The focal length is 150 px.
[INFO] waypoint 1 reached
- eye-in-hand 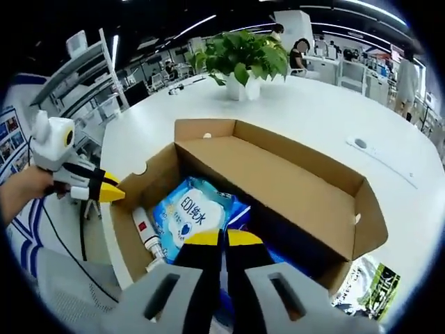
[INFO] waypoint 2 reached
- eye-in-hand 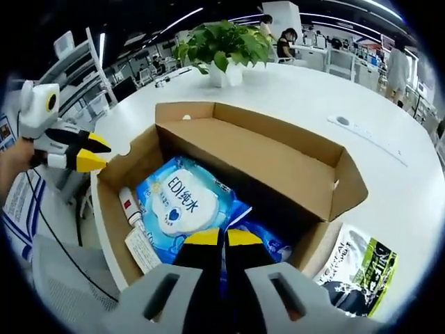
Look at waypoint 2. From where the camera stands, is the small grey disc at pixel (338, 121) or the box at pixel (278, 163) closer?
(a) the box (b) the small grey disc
(a) the box
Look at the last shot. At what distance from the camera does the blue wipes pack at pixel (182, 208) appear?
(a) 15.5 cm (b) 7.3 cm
(a) 15.5 cm
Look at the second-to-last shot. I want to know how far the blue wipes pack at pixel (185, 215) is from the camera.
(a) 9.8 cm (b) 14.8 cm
(b) 14.8 cm
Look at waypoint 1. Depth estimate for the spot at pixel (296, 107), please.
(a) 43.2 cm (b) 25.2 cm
(a) 43.2 cm
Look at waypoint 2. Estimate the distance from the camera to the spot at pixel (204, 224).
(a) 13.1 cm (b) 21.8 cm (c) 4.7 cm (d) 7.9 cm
(a) 13.1 cm
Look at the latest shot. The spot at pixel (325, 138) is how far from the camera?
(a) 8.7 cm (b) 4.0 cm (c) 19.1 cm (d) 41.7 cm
(c) 19.1 cm
